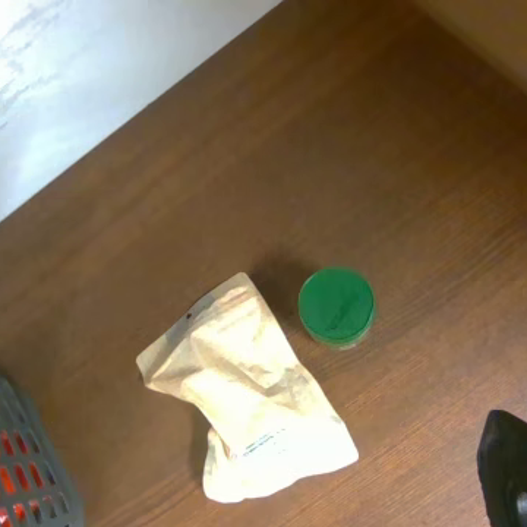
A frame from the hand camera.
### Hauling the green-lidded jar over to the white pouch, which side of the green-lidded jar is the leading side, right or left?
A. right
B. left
B

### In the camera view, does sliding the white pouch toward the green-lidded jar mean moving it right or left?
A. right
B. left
A

